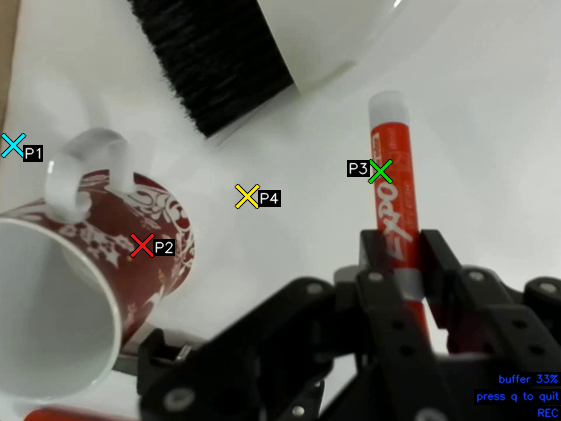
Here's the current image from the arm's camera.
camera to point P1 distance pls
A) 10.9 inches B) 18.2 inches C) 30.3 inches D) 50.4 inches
A)
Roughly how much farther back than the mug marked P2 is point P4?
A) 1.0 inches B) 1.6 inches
B)
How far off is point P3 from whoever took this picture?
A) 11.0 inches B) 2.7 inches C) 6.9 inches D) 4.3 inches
C)
